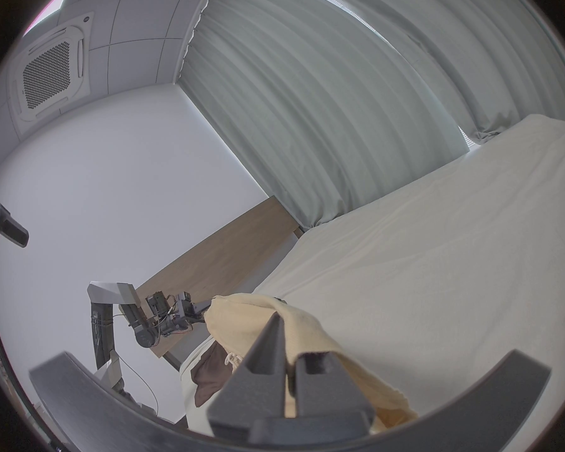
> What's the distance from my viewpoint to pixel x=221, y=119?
138.9 cm
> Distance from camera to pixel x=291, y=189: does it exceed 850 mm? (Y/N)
Y
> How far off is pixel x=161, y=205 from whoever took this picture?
104.4 cm
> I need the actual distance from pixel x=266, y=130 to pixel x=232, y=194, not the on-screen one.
61.5 cm
